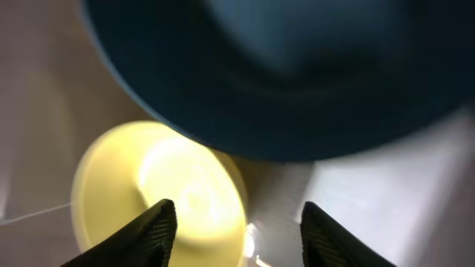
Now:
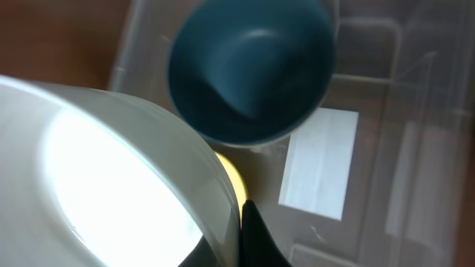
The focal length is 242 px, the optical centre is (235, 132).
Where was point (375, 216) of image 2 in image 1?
out of view
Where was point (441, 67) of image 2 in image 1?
out of view
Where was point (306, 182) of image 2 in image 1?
[359, 197]
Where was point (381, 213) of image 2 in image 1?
out of view
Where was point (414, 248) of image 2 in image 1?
out of view
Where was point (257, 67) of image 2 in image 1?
out of view
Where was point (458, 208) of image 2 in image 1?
out of view
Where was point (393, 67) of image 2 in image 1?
out of view
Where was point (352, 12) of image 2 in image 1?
out of view
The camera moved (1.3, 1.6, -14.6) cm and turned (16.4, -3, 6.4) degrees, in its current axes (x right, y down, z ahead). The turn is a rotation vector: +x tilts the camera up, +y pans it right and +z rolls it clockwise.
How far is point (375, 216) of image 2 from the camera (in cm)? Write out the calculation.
Same point in image 1: out of view, so can't triangulate
Depth ≈ 25.5 cm
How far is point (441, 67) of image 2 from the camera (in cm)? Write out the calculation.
Same point in image 1: out of view, so can't triangulate
Depth ≈ 25.5 cm
